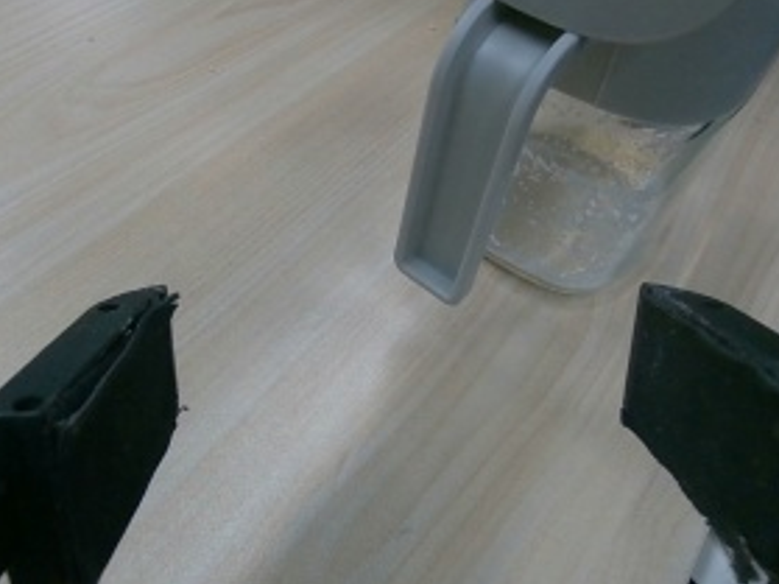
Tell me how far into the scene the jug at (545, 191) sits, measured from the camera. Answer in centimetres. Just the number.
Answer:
16.7
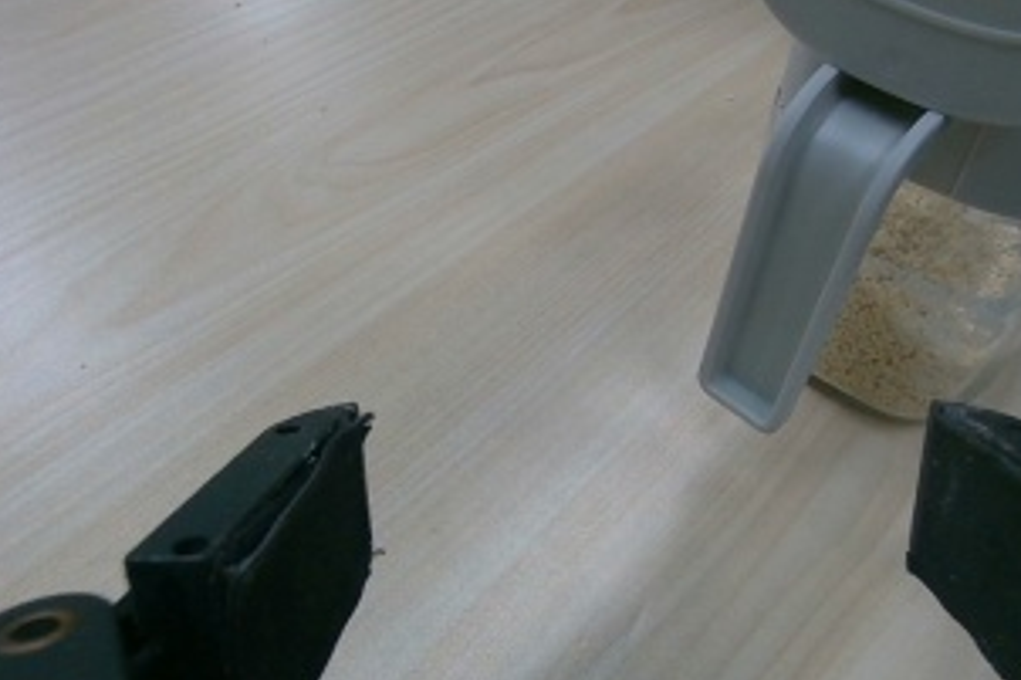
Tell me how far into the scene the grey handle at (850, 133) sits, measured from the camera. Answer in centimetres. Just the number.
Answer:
12.2
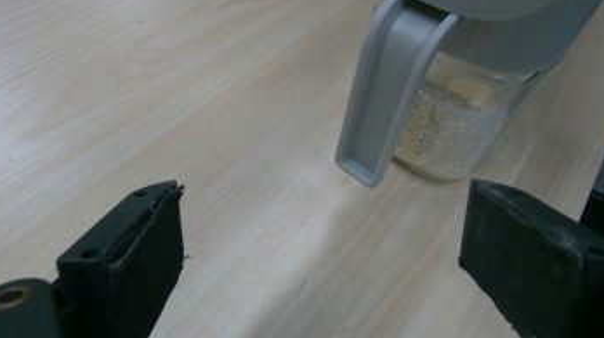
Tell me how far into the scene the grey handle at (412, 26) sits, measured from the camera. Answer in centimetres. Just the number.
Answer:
11.7
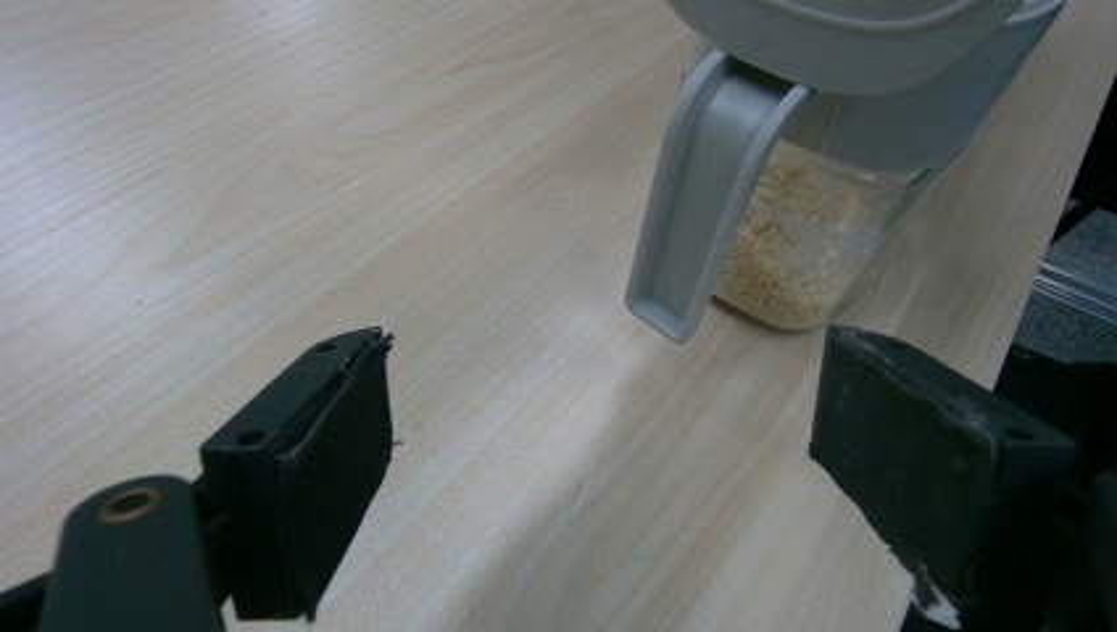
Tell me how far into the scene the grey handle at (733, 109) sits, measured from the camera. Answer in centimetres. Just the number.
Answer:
11.9
